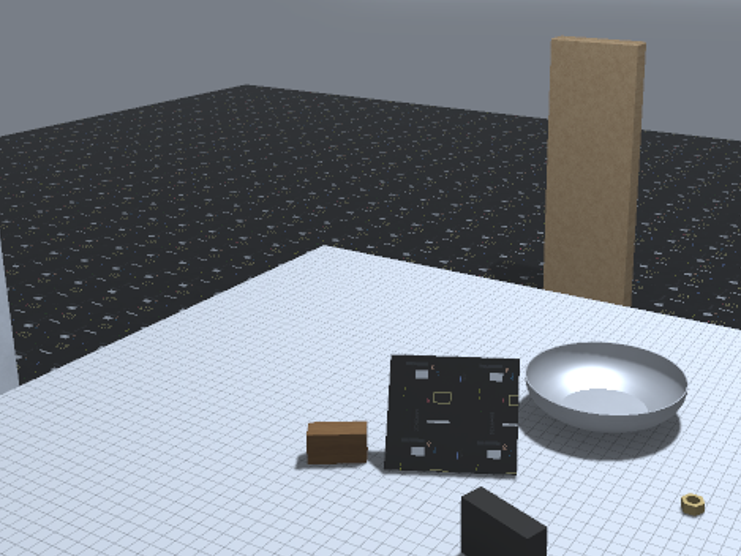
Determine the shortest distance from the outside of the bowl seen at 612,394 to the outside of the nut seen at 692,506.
approx. 9.6 centimetres
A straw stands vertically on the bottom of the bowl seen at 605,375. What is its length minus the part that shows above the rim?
approx. 4.0 centimetres
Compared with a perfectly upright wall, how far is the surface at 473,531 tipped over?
approx. 0°
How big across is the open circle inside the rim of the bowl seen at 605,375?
approx. 17.3 centimetres
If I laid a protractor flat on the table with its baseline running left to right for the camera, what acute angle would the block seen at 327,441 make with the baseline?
approx. 2°
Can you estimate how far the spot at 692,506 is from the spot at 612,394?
approx. 22.8 centimetres
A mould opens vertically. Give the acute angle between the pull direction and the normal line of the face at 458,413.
approx. 57°
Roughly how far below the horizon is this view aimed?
approx. 21°
